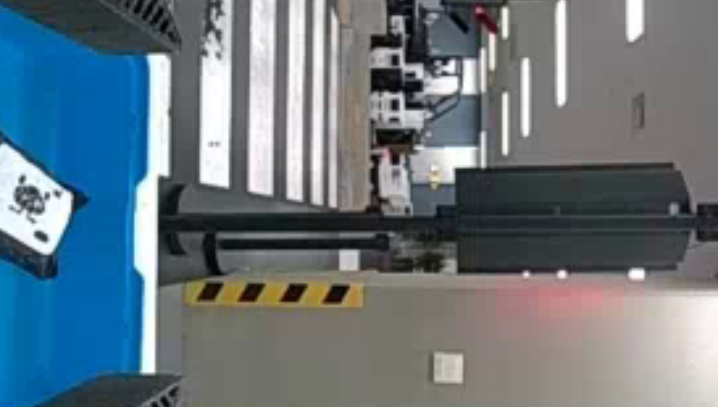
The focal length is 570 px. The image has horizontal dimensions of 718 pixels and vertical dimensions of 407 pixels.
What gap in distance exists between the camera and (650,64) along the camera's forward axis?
4.116m

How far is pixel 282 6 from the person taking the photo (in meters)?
4.161

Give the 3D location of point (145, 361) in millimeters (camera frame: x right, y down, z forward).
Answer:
(-243, 181, 663)

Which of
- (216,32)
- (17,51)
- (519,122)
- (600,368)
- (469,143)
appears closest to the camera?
(17,51)

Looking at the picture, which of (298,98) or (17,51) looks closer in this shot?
(17,51)

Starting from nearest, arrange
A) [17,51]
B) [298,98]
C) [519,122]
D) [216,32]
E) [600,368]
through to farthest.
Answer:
1. [17,51]
2. [600,368]
3. [216,32]
4. [298,98]
5. [519,122]

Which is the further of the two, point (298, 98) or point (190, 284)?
point (298, 98)

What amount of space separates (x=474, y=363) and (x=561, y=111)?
5137 millimetres

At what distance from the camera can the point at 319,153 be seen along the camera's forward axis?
5.599 m

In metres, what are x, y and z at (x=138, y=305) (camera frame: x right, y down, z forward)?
(-0.195, 0.091, 0.516)

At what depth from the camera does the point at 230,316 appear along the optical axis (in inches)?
99.94

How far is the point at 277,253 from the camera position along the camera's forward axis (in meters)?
4.169

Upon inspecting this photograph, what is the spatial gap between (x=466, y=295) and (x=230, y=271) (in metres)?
1.365

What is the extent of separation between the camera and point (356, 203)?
25.397 feet

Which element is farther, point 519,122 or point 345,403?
point 519,122

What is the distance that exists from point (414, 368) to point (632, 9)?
141.86 inches

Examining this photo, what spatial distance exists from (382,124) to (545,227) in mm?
7190

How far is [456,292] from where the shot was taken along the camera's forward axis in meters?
2.441

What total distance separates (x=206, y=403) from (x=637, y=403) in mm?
1851

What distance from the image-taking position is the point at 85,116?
508 millimetres

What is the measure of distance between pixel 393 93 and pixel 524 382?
6829 millimetres

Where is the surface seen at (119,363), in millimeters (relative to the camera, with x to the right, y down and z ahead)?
(-204, 138, 497)

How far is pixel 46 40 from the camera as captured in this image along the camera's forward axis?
466 mm
